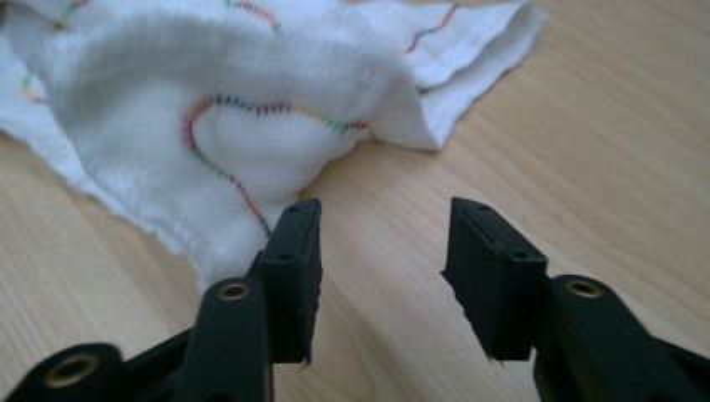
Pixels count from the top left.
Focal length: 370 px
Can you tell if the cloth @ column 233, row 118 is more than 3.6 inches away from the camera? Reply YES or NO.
YES
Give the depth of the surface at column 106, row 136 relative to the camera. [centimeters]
About 10.0 centimeters.
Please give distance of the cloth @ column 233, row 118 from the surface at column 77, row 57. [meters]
~0.042 meters
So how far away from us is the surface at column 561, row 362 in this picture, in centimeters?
6.3 centimeters.
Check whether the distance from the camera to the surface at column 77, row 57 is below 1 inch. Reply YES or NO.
NO
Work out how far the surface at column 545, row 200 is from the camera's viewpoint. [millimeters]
Roughly 175 millimeters from the viewpoint.
